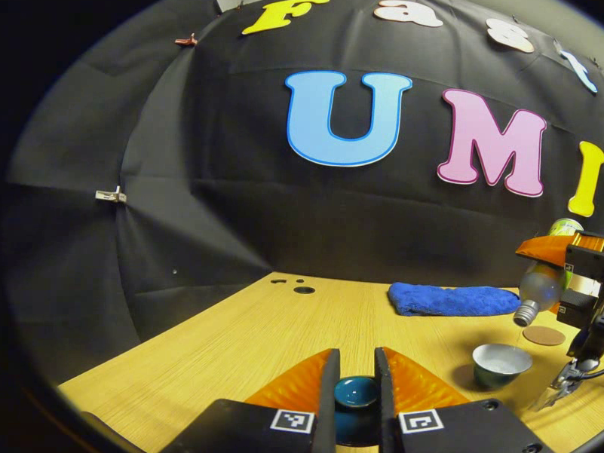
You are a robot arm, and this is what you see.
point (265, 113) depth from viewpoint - 61.3 cm
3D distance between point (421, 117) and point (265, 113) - 43.3 cm
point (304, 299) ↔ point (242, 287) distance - 28.5 cm
